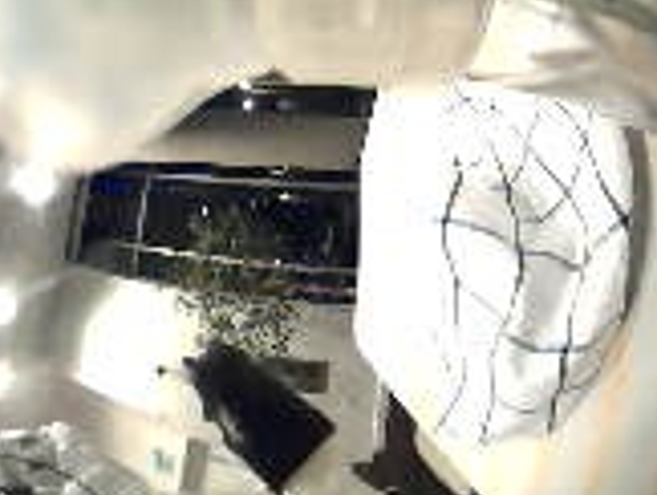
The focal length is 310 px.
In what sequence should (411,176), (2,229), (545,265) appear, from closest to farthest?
1. (545,265)
2. (411,176)
3. (2,229)

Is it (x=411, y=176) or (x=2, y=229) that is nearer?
(x=411, y=176)

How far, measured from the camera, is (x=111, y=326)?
335.5cm

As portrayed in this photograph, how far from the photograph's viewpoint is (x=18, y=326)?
2.676m

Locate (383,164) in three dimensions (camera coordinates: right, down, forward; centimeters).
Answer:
(18.3, -26.1, 99.9)

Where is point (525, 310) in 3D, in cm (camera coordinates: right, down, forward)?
(12.2, 4.5, 18.6)

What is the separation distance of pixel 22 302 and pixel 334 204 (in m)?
4.094

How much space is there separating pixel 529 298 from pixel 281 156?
2733 mm

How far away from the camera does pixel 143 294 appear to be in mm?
3505

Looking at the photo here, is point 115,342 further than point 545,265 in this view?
Yes

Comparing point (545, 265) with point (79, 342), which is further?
point (79, 342)

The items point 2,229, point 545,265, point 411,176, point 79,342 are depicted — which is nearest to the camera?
point 545,265

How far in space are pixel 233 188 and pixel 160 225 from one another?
110.8 centimetres

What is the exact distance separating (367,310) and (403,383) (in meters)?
0.526

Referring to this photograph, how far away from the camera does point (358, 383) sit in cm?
332.6

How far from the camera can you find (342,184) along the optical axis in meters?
3.708

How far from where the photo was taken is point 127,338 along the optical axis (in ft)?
10.988

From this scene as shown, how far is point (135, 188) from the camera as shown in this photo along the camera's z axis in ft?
12.539

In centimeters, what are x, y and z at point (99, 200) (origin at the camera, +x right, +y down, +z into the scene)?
(-327.1, -49.5, 374.7)

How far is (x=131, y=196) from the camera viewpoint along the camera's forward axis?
379.8cm

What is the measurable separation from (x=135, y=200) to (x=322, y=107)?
285.1cm

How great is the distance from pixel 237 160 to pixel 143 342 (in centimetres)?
247.1

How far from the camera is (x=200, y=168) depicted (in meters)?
3.806
